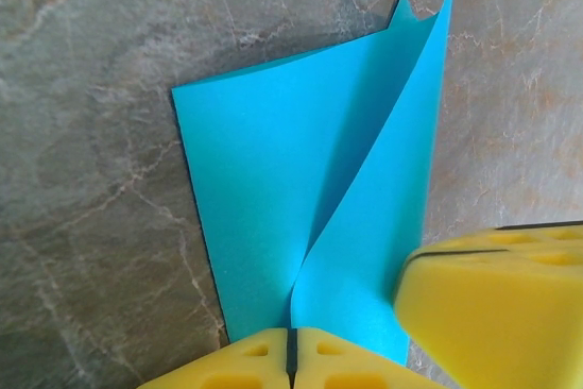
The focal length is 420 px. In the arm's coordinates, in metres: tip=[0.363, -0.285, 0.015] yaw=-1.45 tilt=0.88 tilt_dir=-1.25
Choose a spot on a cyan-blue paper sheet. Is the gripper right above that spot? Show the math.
Cyan-blue paper sheet: pixel (308, 147)
Where the gripper would land: (279, 343)
Offset right in the image ≈ 0.007 m
Offset up in the image ≈ 0.046 m
Image right, in the arm's axes = (cos(yaw), sin(yaw)) = (cos(-1.45), sin(-1.45)) = (0.121, -0.993)
Image up, in the arm's axes = (-sin(yaw), cos(yaw)) = (0.993, 0.121)
Move = offset right × image right + offset up × image up = 0.007 × (0.121, -0.993) + 0.046 × (0.993, 0.121) = (0.047, -0.001) m
Goal = tip + move = (0.363, -0.285) + (0.047, -0.001) = (0.410, -0.286) m
Length of the move = √(0.047² + (-0.001)²) = 0.047 m
Lined up (within 0.02 m)? 0.047 ≥ 0.02, so no
